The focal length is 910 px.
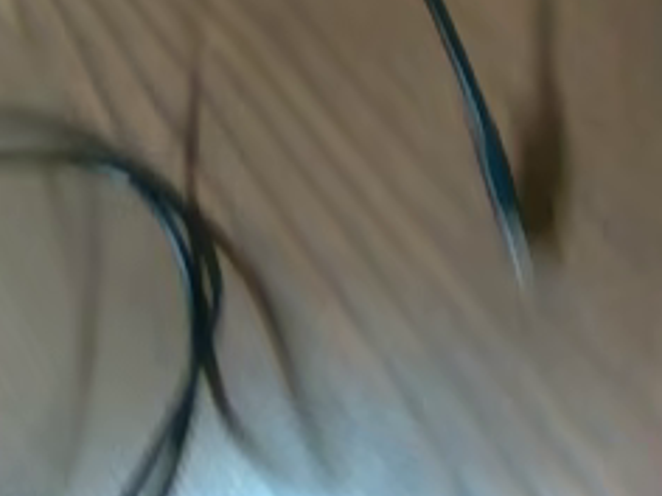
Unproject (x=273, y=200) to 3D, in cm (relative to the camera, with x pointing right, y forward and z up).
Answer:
(-2.0, 30.4, 1.6)

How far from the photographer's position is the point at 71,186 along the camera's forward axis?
337 millimetres

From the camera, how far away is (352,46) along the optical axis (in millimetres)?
300

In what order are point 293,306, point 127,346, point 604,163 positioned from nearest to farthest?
point 604,163 → point 293,306 → point 127,346

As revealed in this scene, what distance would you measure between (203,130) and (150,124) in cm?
2.3

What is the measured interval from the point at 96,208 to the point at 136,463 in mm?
92

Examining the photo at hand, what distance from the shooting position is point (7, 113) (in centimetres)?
35.3

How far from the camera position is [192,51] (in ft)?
1.06

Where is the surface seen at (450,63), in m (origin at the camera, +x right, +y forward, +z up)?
(0.037, 0.287, 0.058)

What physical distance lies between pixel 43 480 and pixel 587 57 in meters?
0.23

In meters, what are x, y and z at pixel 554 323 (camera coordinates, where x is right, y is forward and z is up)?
(0.062, 0.267, -0.021)

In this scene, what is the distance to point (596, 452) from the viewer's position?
260mm

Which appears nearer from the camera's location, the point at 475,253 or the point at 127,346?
the point at 475,253

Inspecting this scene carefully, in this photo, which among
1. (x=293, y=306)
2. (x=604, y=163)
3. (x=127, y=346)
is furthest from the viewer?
(x=127, y=346)

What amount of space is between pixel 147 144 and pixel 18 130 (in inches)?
2.48

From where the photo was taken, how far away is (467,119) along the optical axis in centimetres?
28.2

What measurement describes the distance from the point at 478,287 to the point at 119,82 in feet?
0.51

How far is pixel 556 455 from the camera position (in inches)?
10.38

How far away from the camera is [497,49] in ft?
0.92

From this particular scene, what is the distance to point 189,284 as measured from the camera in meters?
0.31

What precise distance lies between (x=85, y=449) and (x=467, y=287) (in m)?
0.15

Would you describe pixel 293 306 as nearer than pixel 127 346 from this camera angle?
Yes

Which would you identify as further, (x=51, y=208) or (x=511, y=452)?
(x=51, y=208)
